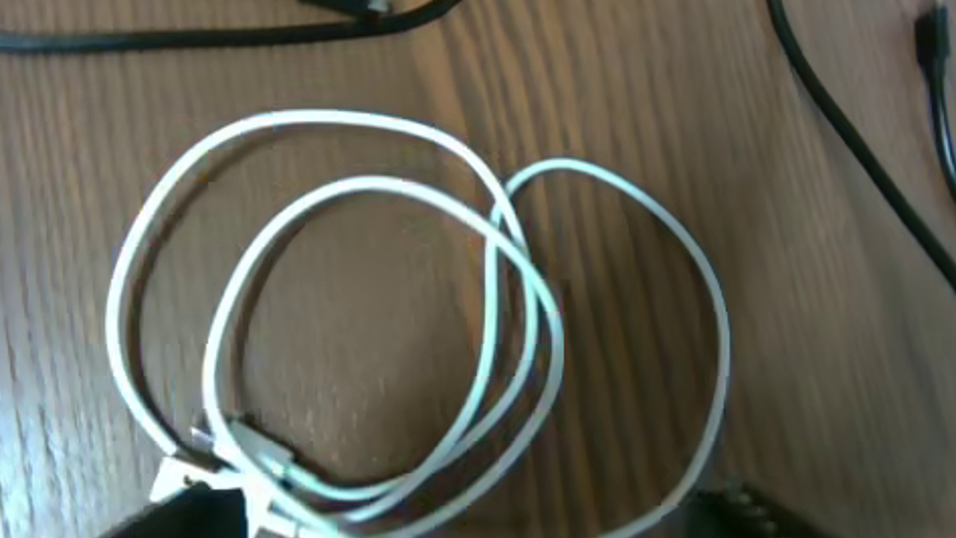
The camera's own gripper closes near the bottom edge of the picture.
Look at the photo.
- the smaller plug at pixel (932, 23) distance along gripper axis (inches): 7.7
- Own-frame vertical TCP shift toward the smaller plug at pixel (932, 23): up
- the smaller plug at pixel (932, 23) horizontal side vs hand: right
